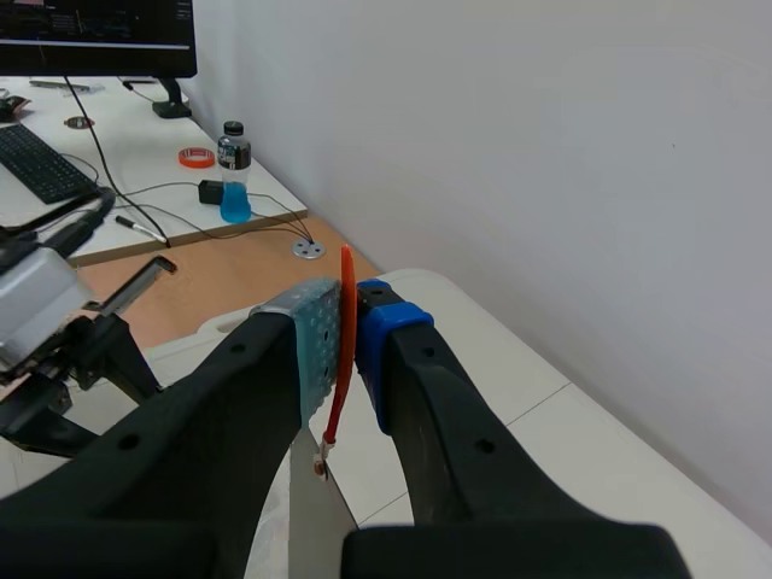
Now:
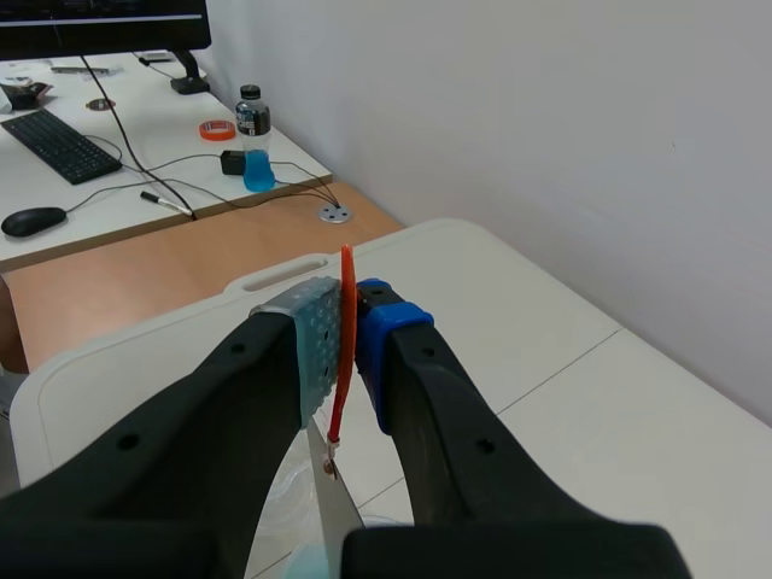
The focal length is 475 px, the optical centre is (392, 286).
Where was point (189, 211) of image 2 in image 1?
[164, 238]
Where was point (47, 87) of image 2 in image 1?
[25, 101]
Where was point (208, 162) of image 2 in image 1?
[185, 190]
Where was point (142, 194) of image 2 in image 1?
[117, 218]
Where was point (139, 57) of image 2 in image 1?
[123, 81]
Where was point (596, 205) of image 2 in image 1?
[553, 264]
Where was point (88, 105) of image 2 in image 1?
[66, 122]
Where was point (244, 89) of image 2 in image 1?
[227, 125]
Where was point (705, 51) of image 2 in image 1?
[649, 141]
